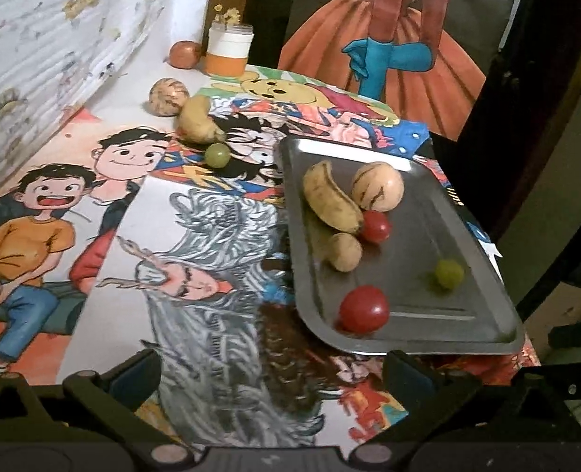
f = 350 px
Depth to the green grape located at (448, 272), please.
Approximately 10.9 in.
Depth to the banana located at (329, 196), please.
Approximately 11.8 in.
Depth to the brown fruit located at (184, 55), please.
Approximately 23.5 in.
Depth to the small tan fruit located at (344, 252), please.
Approximately 10.0 in.
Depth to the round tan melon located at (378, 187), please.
Approximately 12.7 in.
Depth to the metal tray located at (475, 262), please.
Approximately 12.5 in.
